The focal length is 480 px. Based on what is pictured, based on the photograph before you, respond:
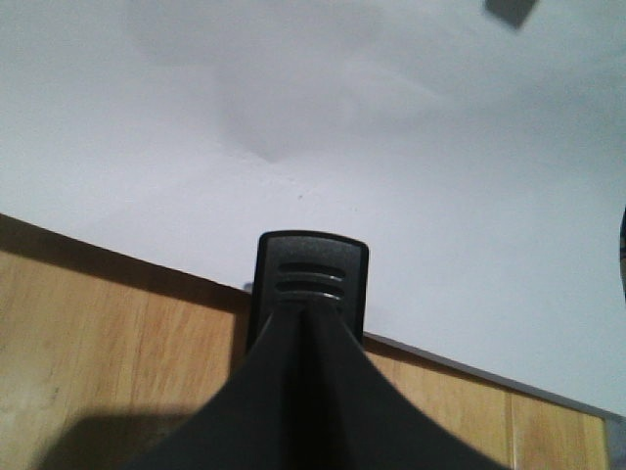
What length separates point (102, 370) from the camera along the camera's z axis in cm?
19.2

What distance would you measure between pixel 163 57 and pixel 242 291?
0.383 ft

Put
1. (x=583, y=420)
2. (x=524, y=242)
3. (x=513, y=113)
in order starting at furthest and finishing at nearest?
(x=513, y=113) > (x=524, y=242) > (x=583, y=420)

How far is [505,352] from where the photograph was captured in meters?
0.205

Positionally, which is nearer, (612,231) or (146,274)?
(146,274)

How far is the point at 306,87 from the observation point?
0.803 ft

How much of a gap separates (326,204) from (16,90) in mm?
142

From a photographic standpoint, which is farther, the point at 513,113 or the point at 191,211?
the point at 513,113

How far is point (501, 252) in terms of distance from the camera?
22.5cm

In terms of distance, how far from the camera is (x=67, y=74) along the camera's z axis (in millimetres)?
216

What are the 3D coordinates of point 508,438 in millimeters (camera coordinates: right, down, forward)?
(83, 88, 191)

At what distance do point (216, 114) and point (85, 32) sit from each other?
71 millimetres

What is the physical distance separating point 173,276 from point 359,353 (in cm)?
13.5

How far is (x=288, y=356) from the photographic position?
0.289 feet

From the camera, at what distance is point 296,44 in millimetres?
252

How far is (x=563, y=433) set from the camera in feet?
0.634

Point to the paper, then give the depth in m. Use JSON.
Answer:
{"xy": [323, 127], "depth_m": 0.239}

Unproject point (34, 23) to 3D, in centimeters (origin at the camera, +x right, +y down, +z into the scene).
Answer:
(-11.9, -8.6, 21.8)
